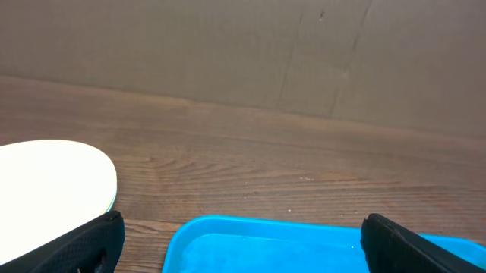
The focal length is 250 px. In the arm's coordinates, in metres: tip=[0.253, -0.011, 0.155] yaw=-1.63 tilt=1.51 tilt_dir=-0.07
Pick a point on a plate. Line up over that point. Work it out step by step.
Plate: pixel (52, 182)
Where the gripper would land: below the image
Error right in the image ≈ -0.201 m
Error up in the image ≈ 0.155 m
Image right, in the arm's axes = (cos(yaw), sin(yaw)) = (cos(-1.63), sin(-1.63)) = (-0.059, -0.998)
Image up, in the arm's axes = (-sin(yaw), cos(yaw)) = (0.998, -0.059)
Move = error right × image right + error up × image up = -0.201 × (-0.059, -0.998) + 0.155 × (0.998, -0.059) = (0.167, 0.191) m
New position = tip + move = (0.253, -0.011) + (0.167, 0.191) = (0.420, 0.180) m
Length of the move = √(0.167² + 0.191²) = 0.254 m
Lined up already (within 0.02 m)? 0.254 ≥ 0.02, so no
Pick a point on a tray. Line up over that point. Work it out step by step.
Tray: pixel (265, 243)
Where the gripper would land: below the image
Error right in the image ≈ 0.056 m
Error up in the image ≈ 0.121 m
Image right, in the arm's axes = (cos(yaw), sin(yaw)) = (cos(-1.63), sin(-1.63)) = (-0.059, -0.998)
Image up, in the arm's axes = (-sin(yaw), cos(yaw)) = (0.998, -0.059)
Move = error right × image right + error up × image up = 0.056 × (-0.059, -0.998) + 0.121 × (0.998, -0.059) = (0.117, -0.063) m
New position = tip + move = (0.253, -0.011) + (0.117, -0.063) = (0.370, -0.074) m
Length of the move = √(0.117² + (-0.063)²) = 0.133 m
Lined up already (within 0.02 m)? 0.133 ≥ 0.02, so no
